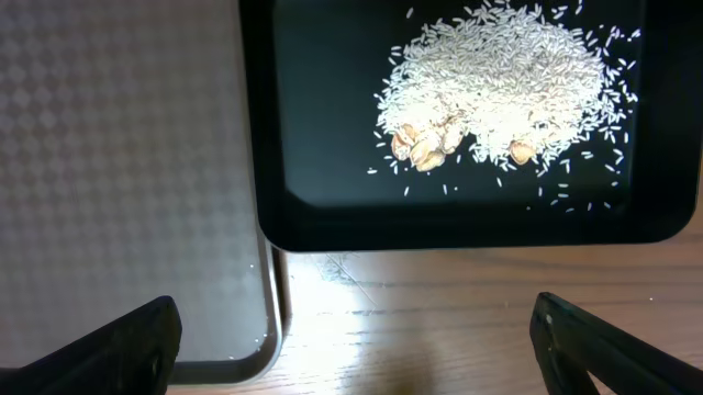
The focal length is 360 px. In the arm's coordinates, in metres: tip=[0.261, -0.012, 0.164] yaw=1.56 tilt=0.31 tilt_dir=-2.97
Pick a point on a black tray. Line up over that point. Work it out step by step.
Black tray: at (330, 218)
Where the gripper would land: (362, 213)
Offset right in the image ~ -0.024 m
Offset up in the image ~ -0.005 m
Image right, in the arm's axes = (cos(yaw), sin(yaw)) = (cos(1.56), sin(1.56)) = (0.011, 1.000)
Image up, in the arm's axes = (-sin(yaw), cos(yaw)) = (-1.000, 0.011)
Move = offset right * image right + offset up * image up = -0.024 * (0.011, 1.000) + (-0.005) * (-1.000, 0.011) = (0.005, -0.024) m
Target = tip + move = (0.261, -0.012) + (0.005, -0.024) = (0.266, -0.036) m
Distance to move = sqrt(0.005**2 + (-0.024)**2) = 0.025 m
Lined up before the move (within 0.02 m)? 0.025 >= 0.02, so no
